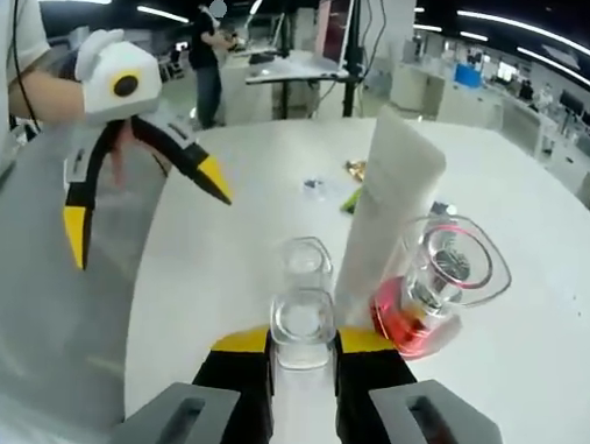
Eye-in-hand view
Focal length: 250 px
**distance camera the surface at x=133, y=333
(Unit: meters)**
0.198

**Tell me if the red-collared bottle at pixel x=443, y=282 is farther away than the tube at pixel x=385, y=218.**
nope

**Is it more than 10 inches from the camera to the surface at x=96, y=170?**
nope

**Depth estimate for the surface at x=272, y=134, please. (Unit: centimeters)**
54.9

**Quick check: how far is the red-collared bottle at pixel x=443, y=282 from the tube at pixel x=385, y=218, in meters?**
0.049

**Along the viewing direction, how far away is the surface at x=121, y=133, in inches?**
7.5

